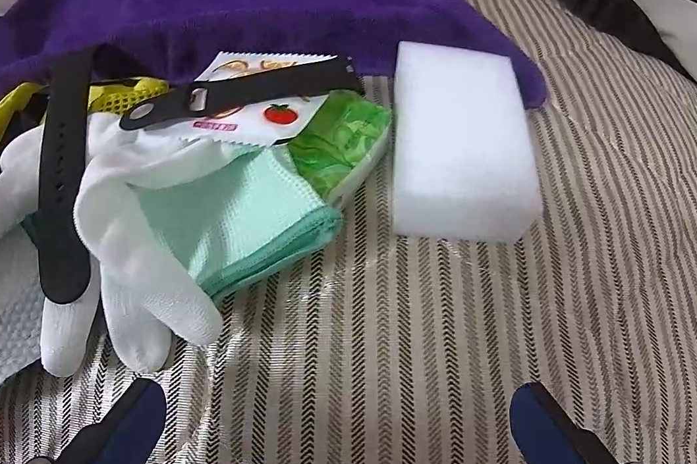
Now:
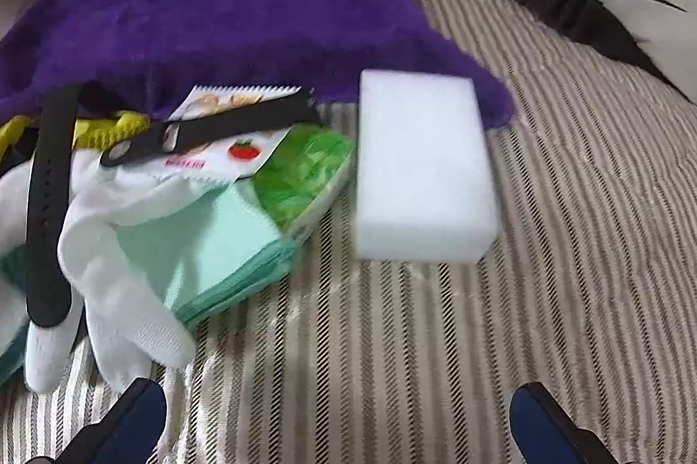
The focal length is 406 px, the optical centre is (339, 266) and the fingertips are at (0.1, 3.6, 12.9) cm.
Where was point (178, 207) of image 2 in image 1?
[208, 171]
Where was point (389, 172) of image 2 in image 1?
[431, 145]
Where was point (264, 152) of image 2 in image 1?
[302, 117]
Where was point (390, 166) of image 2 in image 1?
[434, 139]
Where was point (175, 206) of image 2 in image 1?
[204, 169]
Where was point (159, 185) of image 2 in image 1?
[186, 148]
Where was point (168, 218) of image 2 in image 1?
[196, 183]
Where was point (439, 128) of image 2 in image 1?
[480, 102]
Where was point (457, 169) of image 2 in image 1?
[500, 145]
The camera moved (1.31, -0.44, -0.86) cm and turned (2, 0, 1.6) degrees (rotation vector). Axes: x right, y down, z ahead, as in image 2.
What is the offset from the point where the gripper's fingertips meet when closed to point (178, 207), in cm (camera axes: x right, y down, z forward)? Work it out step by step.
Match in image 1: (208, 171)
Lens distortion: too large to triangulate
Estimated depth ~ 13.6 cm
Right of the camera ~ -5.7 cm
Down from the camera ~ -2.1 cm
Offset = (right, down, depth) - fingertips = (-5.7, -2.1, 13.6) - (0.1, 3.6, 12.9) = (-5.8, -5.7, 0.7) cm
Between the fingers? no
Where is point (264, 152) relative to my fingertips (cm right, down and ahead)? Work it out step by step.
Match in image 1: (302, 117)
Lens distortion: small
With the camera's turn undone = (302, 117) rotated by (-2, 0, -1.6) degrees = (299, 134)
Parallax in x = 299 - 264 = 35 px
Pixels from centre = 299 - 339 = -40 px
Depth = (focal length * move right - pixels from centre * move ahead) / parallax = (406 * 1.31 - (-40) * (-0.86)) / 35 = (531.86 - 34.4) / 35 = 497.46 / 35 = 14.2 cm
Right of the camera ~ -2.7 cm
Down from the camera ~ -4.2 cm
Offset = (right, down, depth) - fingertips = (-2.7, -4.2, 14.2) - (0.1, 3.6, 12.9) = (-2.8, -7.8, 1.3) cm
Between the fingers? no
